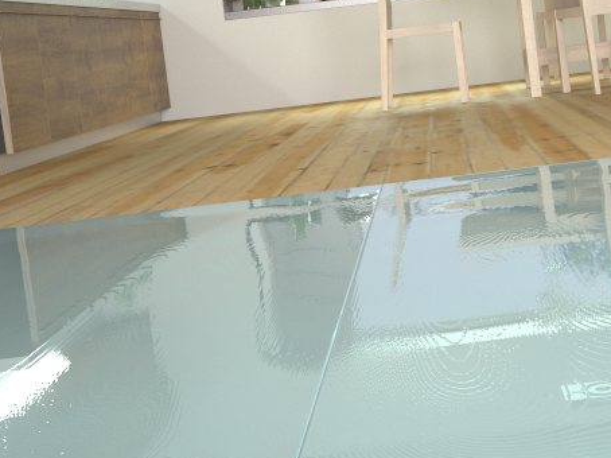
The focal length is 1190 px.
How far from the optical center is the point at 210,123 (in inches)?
291

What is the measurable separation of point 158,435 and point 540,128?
3.17m

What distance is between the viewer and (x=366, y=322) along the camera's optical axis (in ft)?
5.66

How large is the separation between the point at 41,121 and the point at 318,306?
4.05 metres

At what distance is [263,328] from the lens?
1785mm

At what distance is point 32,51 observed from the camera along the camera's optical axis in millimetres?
5652

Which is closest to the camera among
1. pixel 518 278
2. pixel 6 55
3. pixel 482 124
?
pixel 518 278

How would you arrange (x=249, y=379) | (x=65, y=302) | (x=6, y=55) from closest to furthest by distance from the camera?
(x=249, y=379)
(x=65, y=302)
(x=6, y=55)

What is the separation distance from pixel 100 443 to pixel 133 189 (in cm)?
271

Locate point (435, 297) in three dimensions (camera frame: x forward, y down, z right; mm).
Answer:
(1823, 103, 197)

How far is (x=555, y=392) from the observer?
4.22ft

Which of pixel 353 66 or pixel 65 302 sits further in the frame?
pixel 353 66

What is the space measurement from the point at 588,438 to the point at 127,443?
0.50 meters

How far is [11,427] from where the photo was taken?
147cm

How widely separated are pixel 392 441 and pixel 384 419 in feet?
0.24

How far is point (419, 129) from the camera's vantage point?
4930 millimetres

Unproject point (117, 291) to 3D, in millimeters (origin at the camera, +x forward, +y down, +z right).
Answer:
(2235, 109, -334)

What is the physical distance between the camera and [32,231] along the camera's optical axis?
3272 mm

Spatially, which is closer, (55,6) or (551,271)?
(551,271)

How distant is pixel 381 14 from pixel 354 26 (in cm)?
176

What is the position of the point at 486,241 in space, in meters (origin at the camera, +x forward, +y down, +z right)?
(2.21, 0.03, 0.34)

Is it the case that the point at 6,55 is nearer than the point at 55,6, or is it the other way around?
the point at 6,55

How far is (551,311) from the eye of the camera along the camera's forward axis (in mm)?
1632
